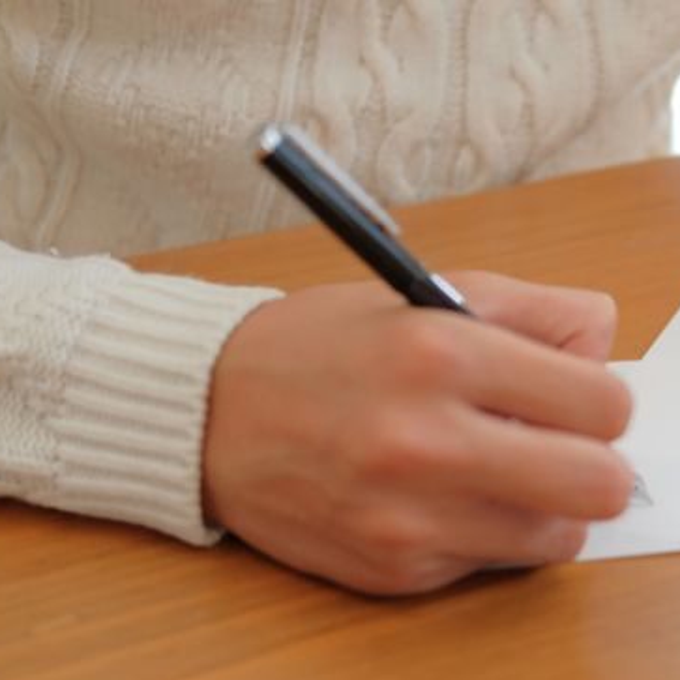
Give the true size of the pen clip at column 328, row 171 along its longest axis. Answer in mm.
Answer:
about 41 mm
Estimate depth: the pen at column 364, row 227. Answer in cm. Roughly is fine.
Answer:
about 61 cm
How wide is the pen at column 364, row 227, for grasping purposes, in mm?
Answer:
about 12 mm
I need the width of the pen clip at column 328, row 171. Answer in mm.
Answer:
about 4 mm
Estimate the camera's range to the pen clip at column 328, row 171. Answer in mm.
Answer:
about 604 mm
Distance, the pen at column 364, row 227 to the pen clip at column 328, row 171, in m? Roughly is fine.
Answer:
about 0.02 m
